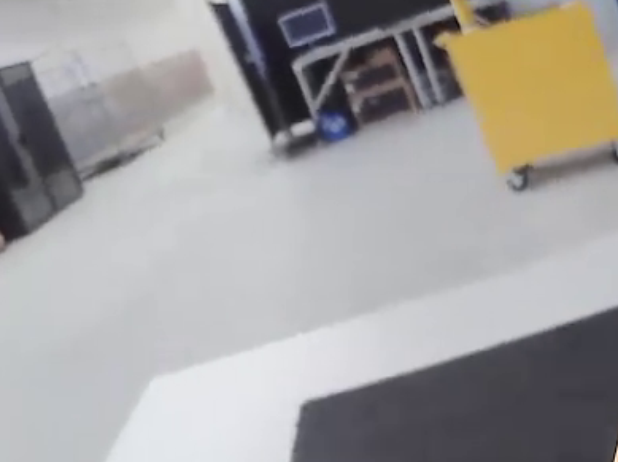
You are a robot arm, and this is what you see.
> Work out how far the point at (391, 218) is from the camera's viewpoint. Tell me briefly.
Around 4.56m.
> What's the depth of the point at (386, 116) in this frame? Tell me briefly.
About 7.56m from the camera.
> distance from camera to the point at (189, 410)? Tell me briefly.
That's 1.06m.
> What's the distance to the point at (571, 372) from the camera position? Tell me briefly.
0.80m or so.
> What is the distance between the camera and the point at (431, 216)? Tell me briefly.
Roughly 4.30m from the viewpoint.
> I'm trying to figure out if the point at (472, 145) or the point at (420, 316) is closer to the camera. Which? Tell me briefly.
That would be the point at (420, 316).
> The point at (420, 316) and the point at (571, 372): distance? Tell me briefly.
I'd say 0.33m.
